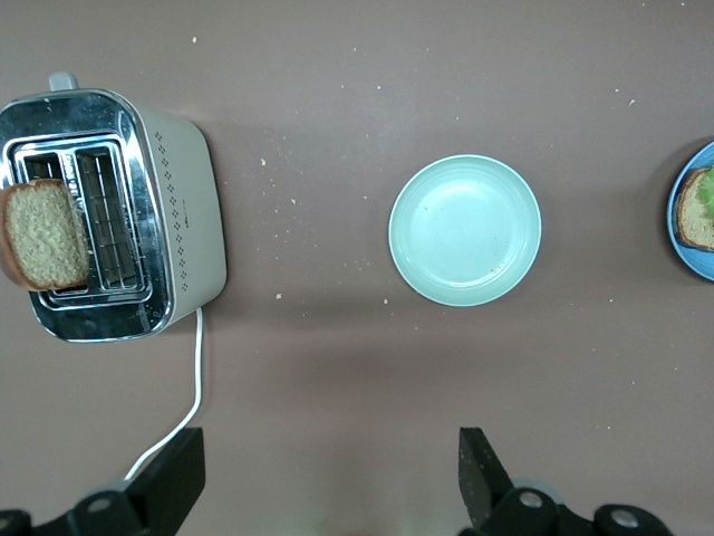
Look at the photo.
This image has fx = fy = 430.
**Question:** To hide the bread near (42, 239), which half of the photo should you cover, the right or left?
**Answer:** Left.

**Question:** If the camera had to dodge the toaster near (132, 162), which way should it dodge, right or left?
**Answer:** Right.

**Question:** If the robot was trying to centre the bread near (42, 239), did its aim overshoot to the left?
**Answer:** No.

